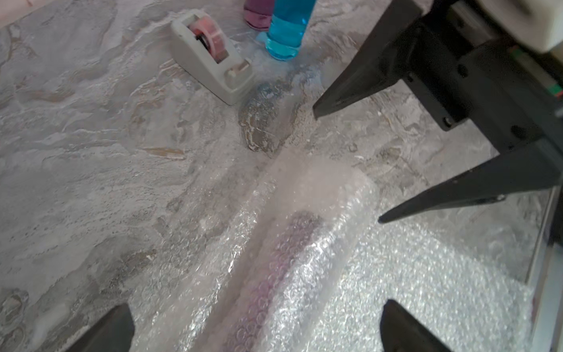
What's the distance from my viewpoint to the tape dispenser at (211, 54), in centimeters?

Roughly 31.4 cm.

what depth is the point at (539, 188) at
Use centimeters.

Roughly 13.5 cm.

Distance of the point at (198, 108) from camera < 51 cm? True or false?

True.

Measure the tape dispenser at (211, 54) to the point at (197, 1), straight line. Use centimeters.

Roughly 15.0 cm.

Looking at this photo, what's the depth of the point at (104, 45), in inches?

Roughly 13.1 in.

